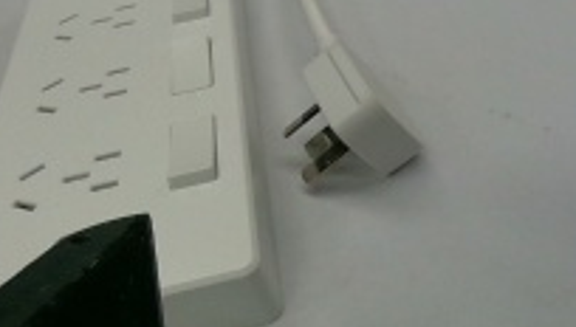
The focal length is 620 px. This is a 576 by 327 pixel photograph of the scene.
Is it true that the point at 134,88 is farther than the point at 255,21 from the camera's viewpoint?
No

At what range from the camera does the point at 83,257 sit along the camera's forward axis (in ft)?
0.273

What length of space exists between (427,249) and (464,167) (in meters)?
0.035

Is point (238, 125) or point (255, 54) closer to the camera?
point (238, 125)

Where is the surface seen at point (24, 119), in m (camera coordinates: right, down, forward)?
(-0.086, -0.014, 0.220)

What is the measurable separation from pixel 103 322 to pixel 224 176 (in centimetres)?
10.0

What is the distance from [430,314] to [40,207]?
11.5cm

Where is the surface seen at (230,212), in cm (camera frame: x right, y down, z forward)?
(-1.5, 1.4, 17.0)

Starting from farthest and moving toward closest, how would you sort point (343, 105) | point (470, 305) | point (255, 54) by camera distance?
point (255, 54)
point (343, 105)
point (470, 305)

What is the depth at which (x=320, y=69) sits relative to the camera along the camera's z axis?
0.630ft

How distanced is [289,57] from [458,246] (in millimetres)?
117

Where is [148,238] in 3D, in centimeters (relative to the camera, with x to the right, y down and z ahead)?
(-2.0, 1.1, 9.5)

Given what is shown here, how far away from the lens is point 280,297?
17.2 cm

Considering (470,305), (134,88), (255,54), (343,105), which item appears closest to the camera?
(470,305)

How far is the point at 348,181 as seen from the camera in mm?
201

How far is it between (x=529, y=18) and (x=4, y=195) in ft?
0.654

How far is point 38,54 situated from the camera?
24.8cm

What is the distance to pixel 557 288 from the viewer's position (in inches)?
6.13

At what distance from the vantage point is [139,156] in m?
0.194

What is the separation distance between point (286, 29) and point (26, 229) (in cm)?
13.7

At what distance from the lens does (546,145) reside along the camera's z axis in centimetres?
19.2

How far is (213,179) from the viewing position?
0.180 m

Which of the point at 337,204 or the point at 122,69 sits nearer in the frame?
the point at 337,204
